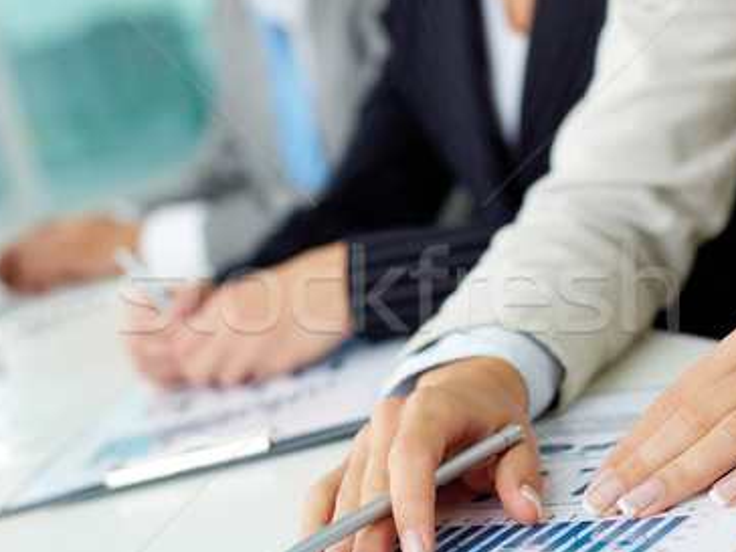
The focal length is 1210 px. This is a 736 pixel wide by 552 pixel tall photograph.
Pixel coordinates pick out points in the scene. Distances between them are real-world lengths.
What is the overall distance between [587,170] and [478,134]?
42 centimetres

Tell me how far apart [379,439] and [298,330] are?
0.37 m

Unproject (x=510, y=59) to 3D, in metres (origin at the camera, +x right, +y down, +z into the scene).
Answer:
(0.15, -0.23, 1.28)

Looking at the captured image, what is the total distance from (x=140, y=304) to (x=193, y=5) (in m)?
2.11

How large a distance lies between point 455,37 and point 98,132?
6.52 ft

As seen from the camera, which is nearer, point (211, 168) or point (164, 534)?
point (164, 534)

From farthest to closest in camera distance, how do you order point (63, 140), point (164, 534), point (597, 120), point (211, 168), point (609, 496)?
point (63, 140) > point (211, 168) > point (597, 120) > point (164, 534) > point (609, 496)

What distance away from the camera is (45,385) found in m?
1.17

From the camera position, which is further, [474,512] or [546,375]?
[546,375]

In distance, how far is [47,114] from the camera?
298cm

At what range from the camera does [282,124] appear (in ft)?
6.66

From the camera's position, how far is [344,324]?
3.27 feet

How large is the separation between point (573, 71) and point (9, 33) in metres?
2.06

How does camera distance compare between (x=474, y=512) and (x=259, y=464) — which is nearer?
(x=474, y=512)

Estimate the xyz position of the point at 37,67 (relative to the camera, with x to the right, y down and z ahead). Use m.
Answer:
(-0.80, -0.51, 2.96)

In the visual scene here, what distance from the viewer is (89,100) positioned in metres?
3.07

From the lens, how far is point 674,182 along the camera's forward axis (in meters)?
0.84

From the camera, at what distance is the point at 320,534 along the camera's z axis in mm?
558

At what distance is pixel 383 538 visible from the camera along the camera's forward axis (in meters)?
0.56

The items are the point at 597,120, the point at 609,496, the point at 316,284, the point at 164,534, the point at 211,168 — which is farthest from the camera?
the point at 211,168

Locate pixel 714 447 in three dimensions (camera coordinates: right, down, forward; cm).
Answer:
(16, 8, 54)

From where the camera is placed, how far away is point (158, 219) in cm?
174

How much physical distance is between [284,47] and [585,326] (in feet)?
4.26
